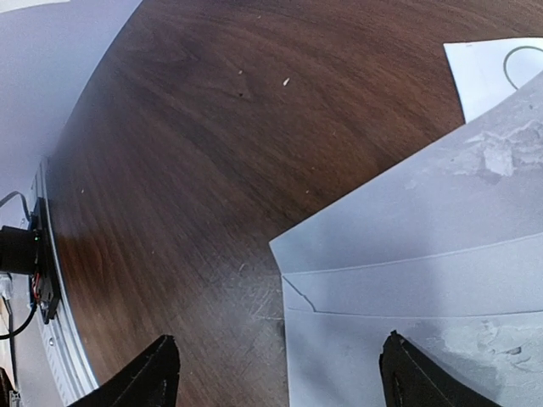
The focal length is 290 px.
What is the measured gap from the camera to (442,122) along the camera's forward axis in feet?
0.334

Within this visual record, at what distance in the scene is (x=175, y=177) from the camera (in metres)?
0.177

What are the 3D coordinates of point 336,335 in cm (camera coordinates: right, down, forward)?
(2.4, 5.4, 10.6)

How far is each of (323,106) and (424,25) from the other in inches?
2.74

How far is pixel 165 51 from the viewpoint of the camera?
0.762 feet

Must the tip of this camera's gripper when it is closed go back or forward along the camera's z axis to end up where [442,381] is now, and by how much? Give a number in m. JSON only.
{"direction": "back", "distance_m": 0.035}

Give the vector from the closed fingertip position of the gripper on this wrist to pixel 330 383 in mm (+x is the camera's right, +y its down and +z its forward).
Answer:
(21, 21, 9)

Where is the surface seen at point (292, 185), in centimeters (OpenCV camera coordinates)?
(0.8, -0.8, 13.2)

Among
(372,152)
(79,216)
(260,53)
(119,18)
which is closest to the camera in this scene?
(372,152)

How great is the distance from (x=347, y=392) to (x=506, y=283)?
74 mm

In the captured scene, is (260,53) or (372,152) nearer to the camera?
(372,152)

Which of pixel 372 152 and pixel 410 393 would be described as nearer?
pixel 410 393

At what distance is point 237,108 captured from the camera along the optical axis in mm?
162

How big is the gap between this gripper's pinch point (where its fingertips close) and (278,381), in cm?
3.5

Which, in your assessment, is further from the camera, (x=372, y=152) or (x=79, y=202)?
(x=79, y=202)

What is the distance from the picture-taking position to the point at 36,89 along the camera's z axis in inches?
12.81

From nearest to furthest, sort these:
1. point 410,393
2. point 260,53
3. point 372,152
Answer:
1. point 410,393
2. point 372,152
3. point 260,53

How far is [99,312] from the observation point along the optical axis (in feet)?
0.655

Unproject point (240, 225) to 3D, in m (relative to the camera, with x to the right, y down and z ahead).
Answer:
(-0.017, 0.012, 0.142)

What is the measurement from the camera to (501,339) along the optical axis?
0.073 metres

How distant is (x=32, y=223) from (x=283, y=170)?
1.425 feet

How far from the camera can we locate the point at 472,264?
3.37 inches

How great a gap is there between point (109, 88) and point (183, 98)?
0.175 m

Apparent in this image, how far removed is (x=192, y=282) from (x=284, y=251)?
0.199ft

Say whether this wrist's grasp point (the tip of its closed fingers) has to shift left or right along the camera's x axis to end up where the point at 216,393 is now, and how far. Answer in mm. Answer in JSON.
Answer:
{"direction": "left", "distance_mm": 33}

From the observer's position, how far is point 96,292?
0.208m
